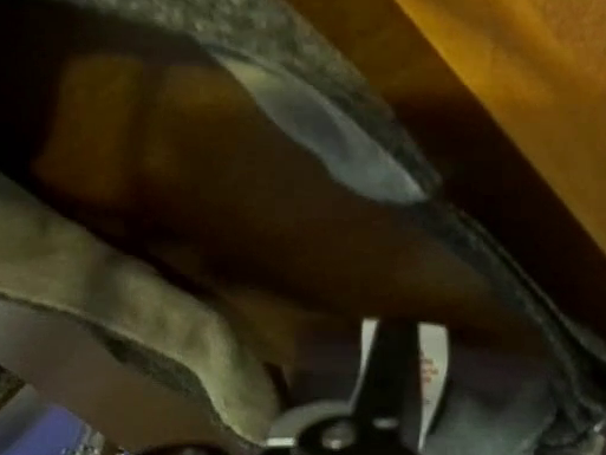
Q: What's the camera depth reading for pixel (273, 45)? No need to be exact. Spell it out.
A: fifteen centimetres
Q: What's the camera depth reading for pixel (434, 137)? No need to be exact. Spell it out.
A: eighteen centimetres
Q: What's the camera depth reading for pixel (39, 232)? No need to be exact. Spell it out.
A: twenty-six centimetres
Q: What's the camera depth reading for pixel (260, 181)? No need to be exact. Spell it out.
A: twenty-two centimetres
Q: What's the camera depth reading for pixel (76, 297)? No need to be exact. Spell it out.
A: twenty-five centimetres
Q: What's the camera depth reading for pixel (134, 154)? No need to be exact. Spell it out.
A: twenty-four centimetres
